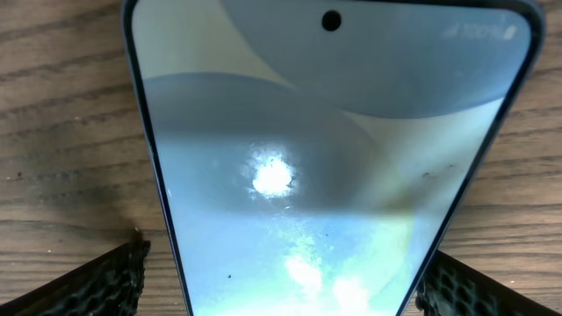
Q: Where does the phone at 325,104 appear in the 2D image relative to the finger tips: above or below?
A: above
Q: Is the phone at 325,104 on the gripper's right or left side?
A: right
